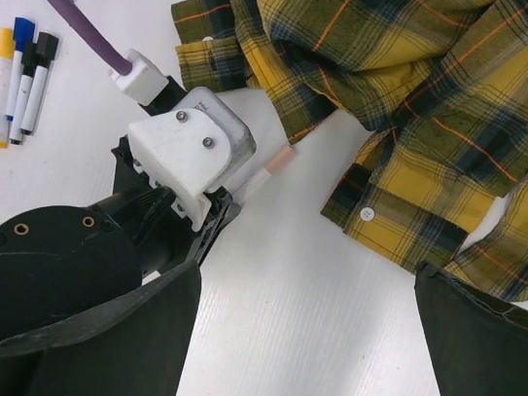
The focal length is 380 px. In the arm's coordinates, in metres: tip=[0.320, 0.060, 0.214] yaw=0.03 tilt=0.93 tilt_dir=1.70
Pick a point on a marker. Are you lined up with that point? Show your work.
Marker: pixel (46, 42)
Spot straight below the gripper: (336, 249)
Error right in the picture ≈ -0.289 m
Error up in the picture ≈ 0.204 m
Picture right, in the arm's axes = (cos(yaw), sin(yaw)) = (cos(0.03), sin(0.03)) = (1.000, 0.030)
Picture up, in the arm's axes = (-sin(yaw), cos(yaw)) = (-0.030, 1.000)
Move = error right × picture right + error up × picture up = -0.289 × (1.000, 0.030) + 0.204 × (-0.030, 1.000) = (-0.295, 0.195) m
Target = tip + move = (0.320, 0.060) + (-0.295, 0.195) = (0.025, 0.255) m
Distance to move = √((-0.295)² + 0.195²) = 0.354 m
Lined up (within 0.02 m)? 0.354 ≥ 0.02, so no
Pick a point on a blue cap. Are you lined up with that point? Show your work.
Blue cap: pixel (24, 27)
Spot straight below the gripper: (336, 249)
Error right in the picture ≈ -0.315 m
Error up in the picture ≈ 0.222 m
Picture right, in the arm's axes = (cos(yaw), sin(yaw)) = (cos(0.03), sin(0.03)) = (1.000, 0.030)
Picture up, in the arm's axes = (-sin(yaw), cos(yaw)) = (-0.030, 1.000)
Move = error right × picture right + error up × picture up = -0.315 × (1.000, 0.030) + 0.222 × (-0.030, 1.000) = (-0.322, 0.213) m
Target = tip + move = (0.320, 0.060) + (-0.322, 0.213) = (-0.002, 0.273) m
Distance to move = √((-0.322)² + 0.213²) = 0.386 m
Lined up (within 0.02 m)? 0.386 ≥ 0.02, so no
